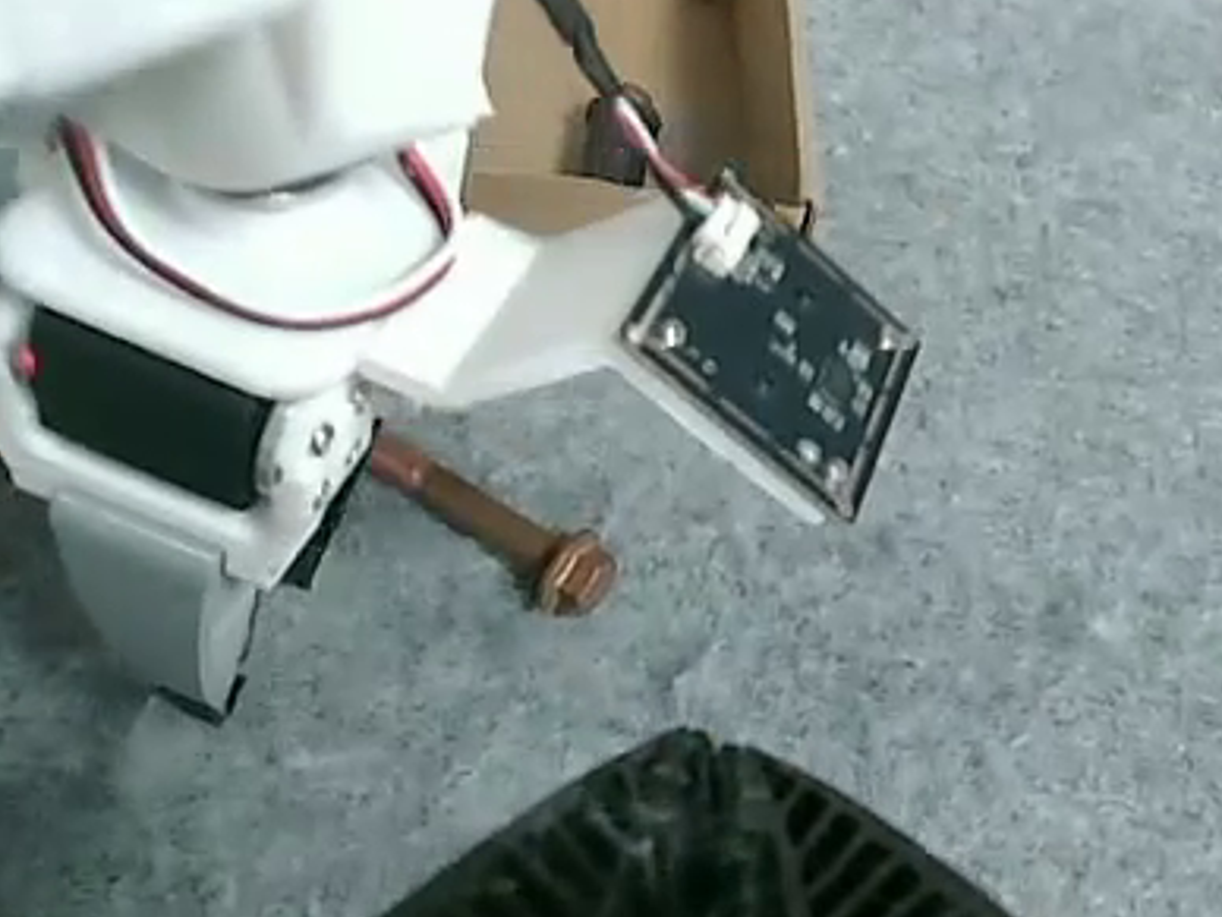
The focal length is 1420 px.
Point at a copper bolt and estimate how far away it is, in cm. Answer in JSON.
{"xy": [568, 571], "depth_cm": 30.5}
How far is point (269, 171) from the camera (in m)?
0.158
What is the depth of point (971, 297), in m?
0.411
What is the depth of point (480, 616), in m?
0.307
